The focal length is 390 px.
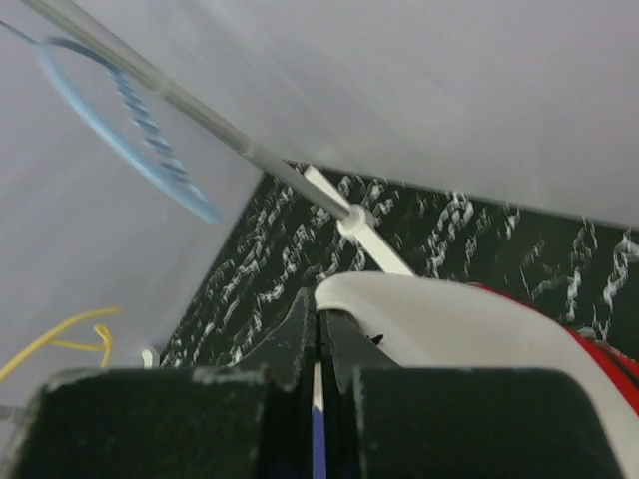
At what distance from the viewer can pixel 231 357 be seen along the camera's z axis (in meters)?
0.74

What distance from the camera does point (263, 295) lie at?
75.4 cm

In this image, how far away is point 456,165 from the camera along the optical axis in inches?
19.84

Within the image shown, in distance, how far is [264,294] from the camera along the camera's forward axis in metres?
0.75

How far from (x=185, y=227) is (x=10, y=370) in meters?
0.42

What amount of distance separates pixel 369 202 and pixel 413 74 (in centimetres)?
32.0

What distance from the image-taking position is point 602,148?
0.34 m

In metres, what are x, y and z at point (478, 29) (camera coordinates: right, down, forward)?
(0.117, -0.161, 0.291)

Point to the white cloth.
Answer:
(449, 314)

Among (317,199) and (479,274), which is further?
(317,199)

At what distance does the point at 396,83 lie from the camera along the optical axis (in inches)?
15.86

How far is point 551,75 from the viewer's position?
0.970ft

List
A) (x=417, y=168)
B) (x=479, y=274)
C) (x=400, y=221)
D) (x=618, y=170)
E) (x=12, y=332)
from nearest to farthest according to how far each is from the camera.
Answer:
(x=618, y=170) → (x=479, y=274) → (x=417, y=168) → (x=400, y=221) → (x=12, y=332)

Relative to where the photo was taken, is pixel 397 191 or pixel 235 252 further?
pixel 235 252

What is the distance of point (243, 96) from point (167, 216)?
1.078 feet

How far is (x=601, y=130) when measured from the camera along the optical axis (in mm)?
322

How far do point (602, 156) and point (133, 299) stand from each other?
0.84 m

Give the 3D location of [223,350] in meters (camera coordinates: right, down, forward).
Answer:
(-0.196, 0.209, 0.761)
